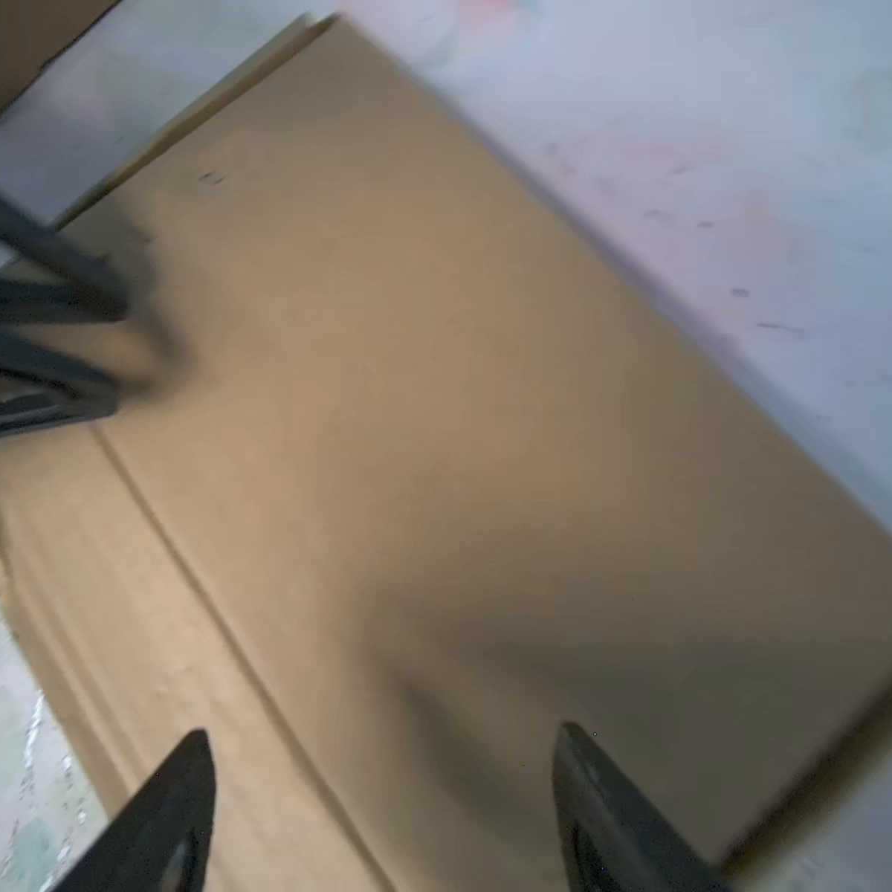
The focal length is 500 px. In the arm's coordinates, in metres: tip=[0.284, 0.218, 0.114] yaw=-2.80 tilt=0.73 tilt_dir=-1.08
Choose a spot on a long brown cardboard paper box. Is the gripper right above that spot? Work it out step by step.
Long brown cardboard paper box: pixel (446, 522)
Spot straight below the gripper: (393, 706)
Gap right in the picture ~ 0.016 m
Gap up in the picture ~ 0.046 m
Picture right, in the arm's axes = (cos(yaw), sin(yaw)) = (cos(-2.80), sin(-2.80)) = (-0.942, -0.335)
Picture up, in the arm's axes = (-sin(yaw), cos(yaw)) = (0.335, -0.942)
Move = gap right * picture right + gap up * picture up = 0.016 * (-0.942, -0.335) + 0.046 * (0.335, -0.942) = (0.000, -0.049) m
Target = tip + move = (0.284, 0.218) + (0.000, -0.049) = (0.284, 0.169) m
Length of the move = sqrt(0.000**2 + (-0.049)**2) = 0.049 m
Lined up (within 0.02 m)? 0.049 >= 0.02, so no
